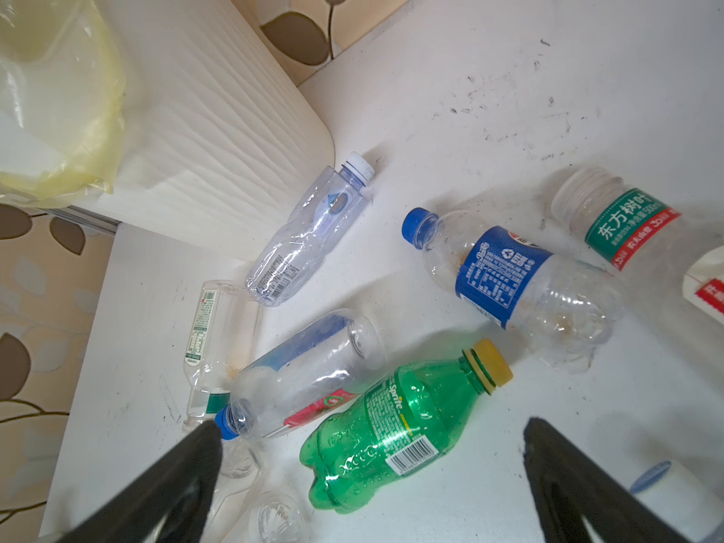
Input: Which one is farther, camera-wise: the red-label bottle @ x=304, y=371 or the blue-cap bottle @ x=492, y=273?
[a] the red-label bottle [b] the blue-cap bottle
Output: a
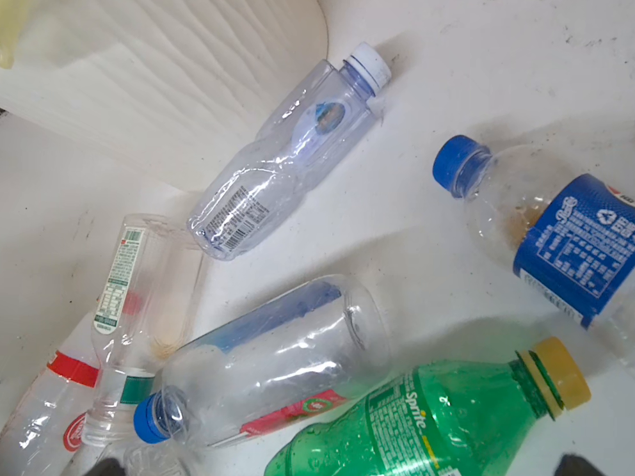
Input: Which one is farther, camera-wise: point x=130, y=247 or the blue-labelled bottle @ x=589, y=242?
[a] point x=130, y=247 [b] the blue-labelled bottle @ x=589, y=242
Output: a
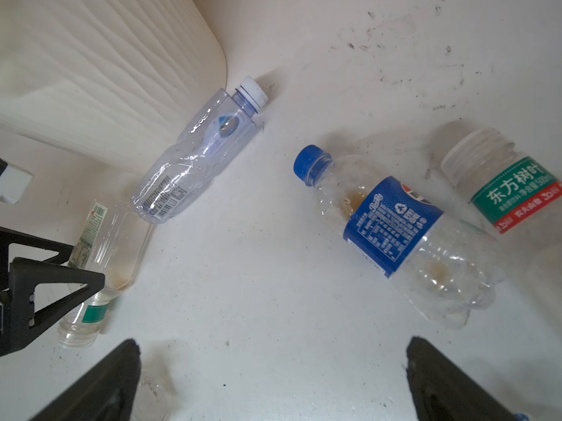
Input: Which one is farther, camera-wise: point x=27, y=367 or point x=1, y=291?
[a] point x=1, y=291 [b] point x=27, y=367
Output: b
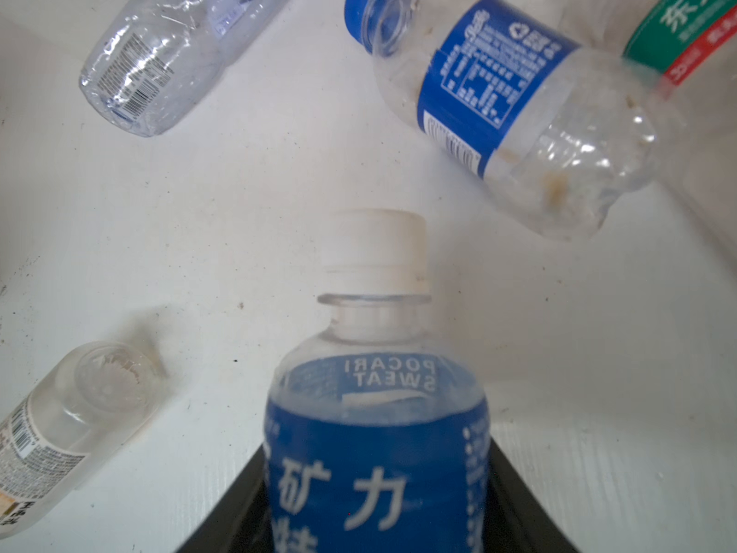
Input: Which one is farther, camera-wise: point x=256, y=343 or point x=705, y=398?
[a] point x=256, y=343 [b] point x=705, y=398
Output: a
